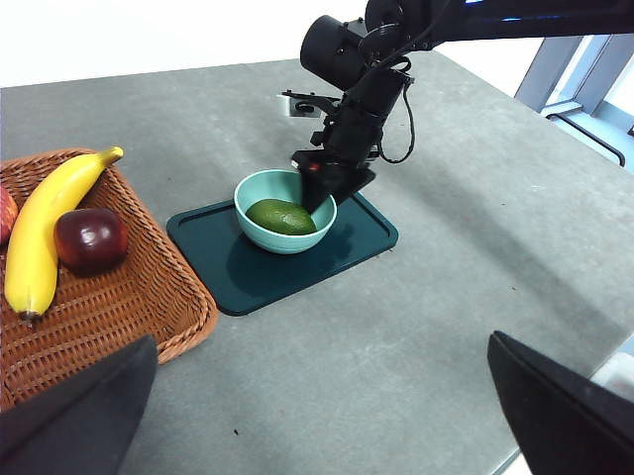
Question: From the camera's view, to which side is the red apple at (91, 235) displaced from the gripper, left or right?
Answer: Left.

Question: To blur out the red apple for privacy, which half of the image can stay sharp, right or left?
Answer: Right.

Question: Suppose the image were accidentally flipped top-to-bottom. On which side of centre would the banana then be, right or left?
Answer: Left.

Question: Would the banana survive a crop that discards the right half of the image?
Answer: Yes.

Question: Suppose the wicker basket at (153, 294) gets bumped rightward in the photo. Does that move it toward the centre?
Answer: Yes.

